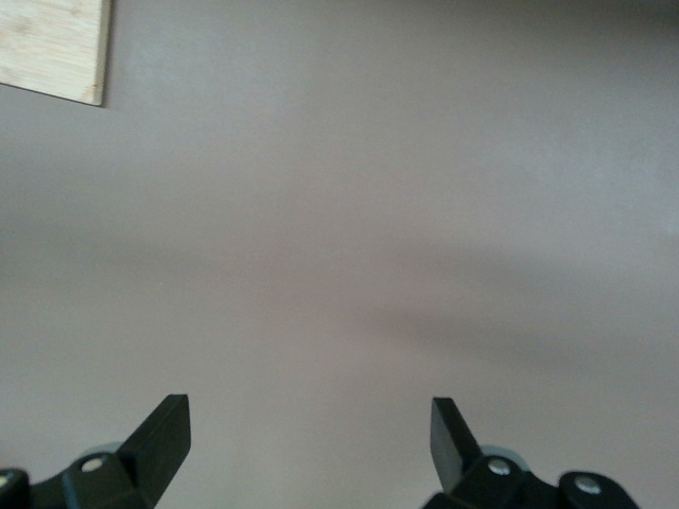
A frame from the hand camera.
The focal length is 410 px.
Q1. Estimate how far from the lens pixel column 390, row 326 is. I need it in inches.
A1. 21.4 in.

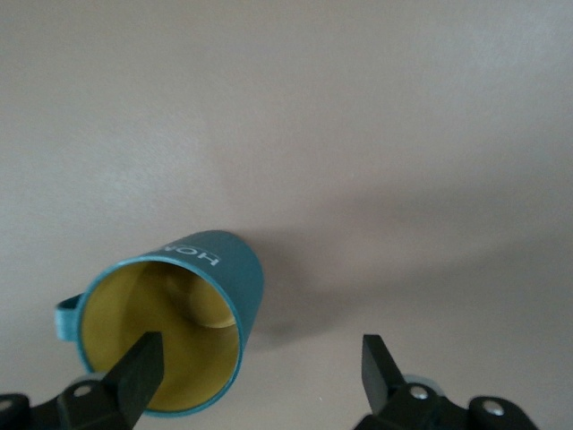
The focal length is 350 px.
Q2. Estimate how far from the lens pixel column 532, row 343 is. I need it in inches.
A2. 9.8 in.

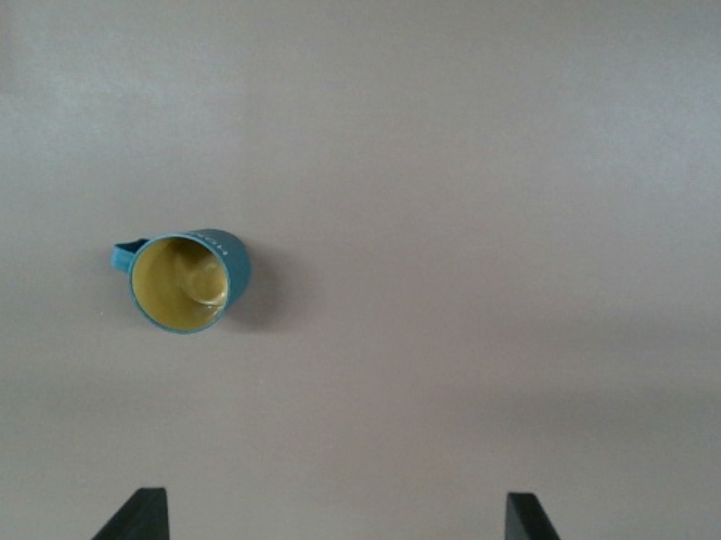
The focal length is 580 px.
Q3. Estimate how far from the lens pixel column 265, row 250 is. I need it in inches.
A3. 21.9 in.

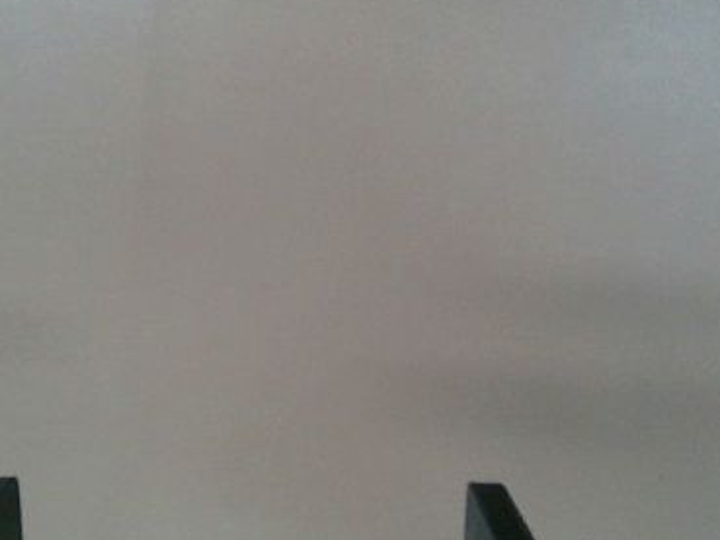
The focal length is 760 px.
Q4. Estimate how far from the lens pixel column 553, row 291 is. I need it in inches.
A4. 21.9 in.

